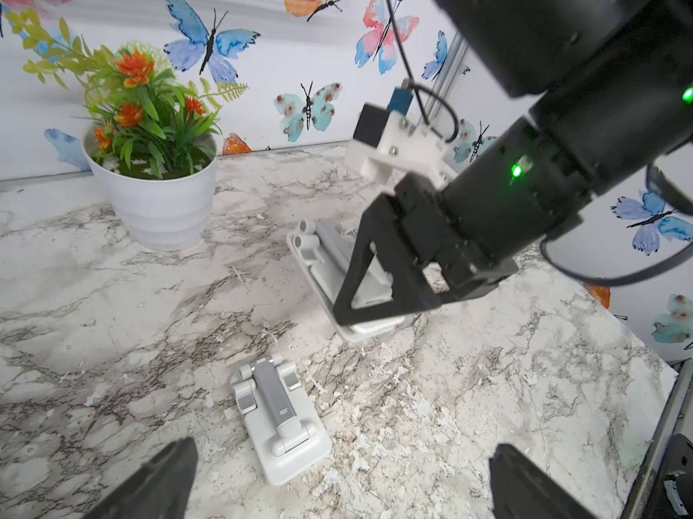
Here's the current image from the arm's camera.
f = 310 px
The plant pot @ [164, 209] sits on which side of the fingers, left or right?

left

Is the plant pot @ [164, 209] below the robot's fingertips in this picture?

No.

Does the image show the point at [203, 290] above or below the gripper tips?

The point at [203, 290] appears above the gripper tips in the image.

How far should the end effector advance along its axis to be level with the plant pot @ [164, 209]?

Close to 26.7 centimetres.

